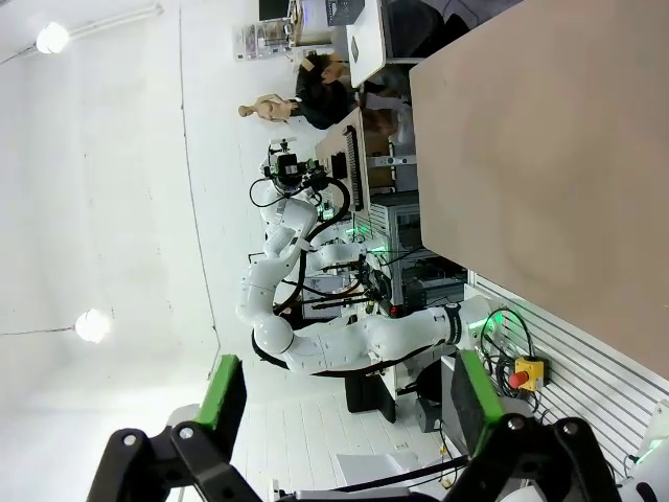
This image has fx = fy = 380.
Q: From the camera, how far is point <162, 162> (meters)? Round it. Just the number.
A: 4.23
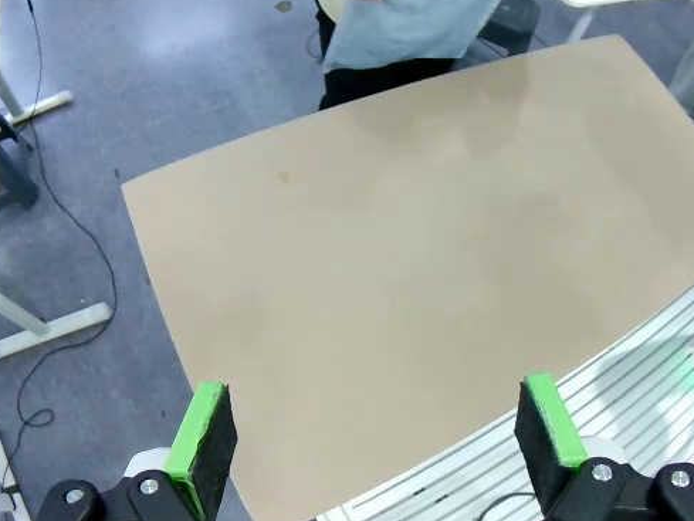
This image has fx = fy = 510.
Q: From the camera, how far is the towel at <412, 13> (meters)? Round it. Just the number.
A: 0.78
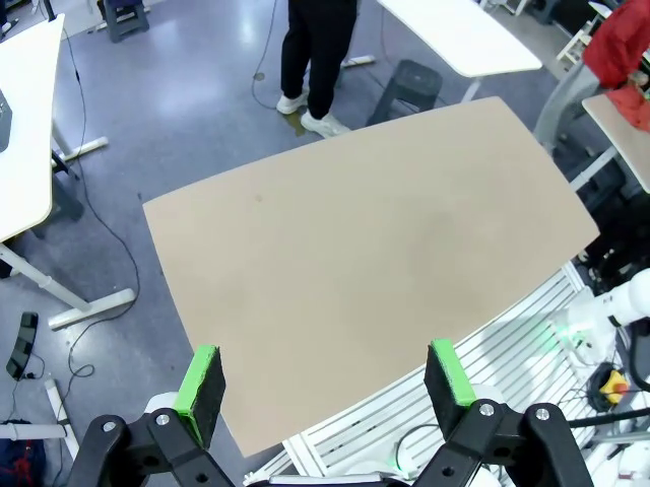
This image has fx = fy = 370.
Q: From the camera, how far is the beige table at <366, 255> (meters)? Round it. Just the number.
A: 0.81
